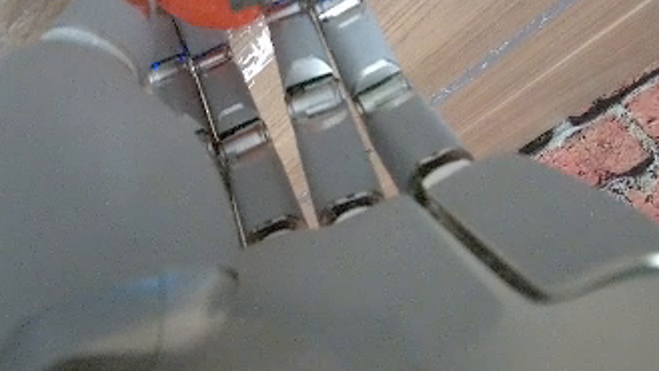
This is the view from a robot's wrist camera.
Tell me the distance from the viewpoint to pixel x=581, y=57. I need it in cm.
Around 43.7 centimeters.
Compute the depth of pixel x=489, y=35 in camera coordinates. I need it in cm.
Roughly 32.2 centimeters.
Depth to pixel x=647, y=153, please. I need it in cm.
Roughly 54.9 centimeters from the viewpoint.
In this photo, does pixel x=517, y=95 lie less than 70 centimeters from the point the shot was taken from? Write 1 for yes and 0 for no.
1
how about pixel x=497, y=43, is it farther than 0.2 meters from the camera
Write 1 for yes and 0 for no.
1
